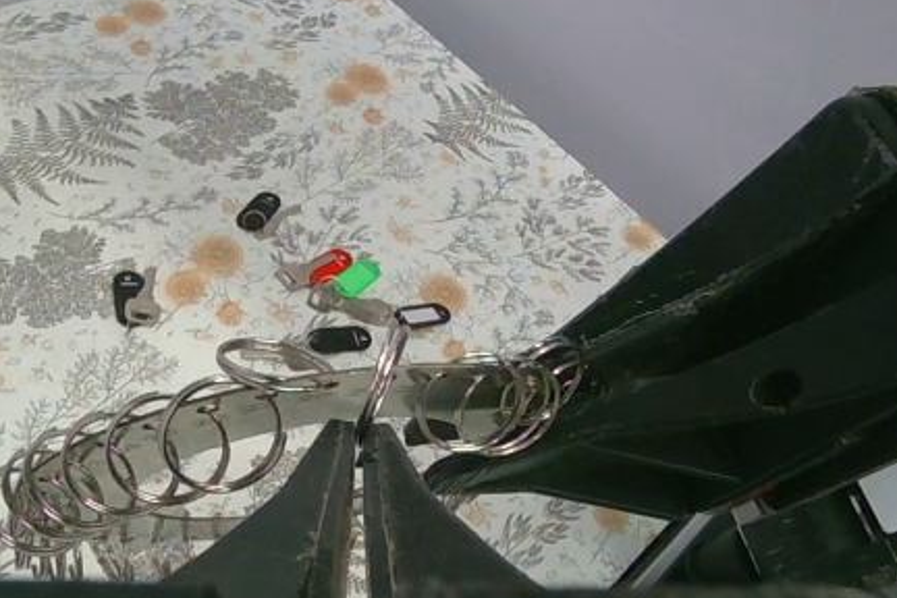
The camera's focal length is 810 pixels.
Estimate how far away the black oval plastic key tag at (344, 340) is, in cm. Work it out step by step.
Real size ≈ 4.9 cm
Edges: (306, 340), (370, 340)
Apparent size = 370 - 306 = 64 px
Depth = focal length · real size / apparent size = 810 · 4.9 / 64 = 62.0 cm
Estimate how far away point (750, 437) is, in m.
0.19
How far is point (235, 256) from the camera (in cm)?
62.4
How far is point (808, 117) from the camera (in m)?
0.67
